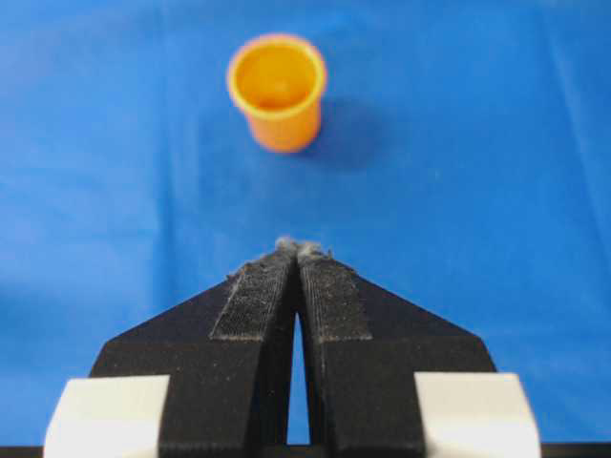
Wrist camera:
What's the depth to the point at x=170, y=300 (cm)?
about 40.9 cm
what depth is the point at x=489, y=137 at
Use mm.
about 438 mm
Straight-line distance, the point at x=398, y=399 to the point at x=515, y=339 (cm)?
about 33.4 cm
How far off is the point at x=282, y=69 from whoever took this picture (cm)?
about 43.6 cm
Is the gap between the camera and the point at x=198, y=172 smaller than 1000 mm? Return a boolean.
true
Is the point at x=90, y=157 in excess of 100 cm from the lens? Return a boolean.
false
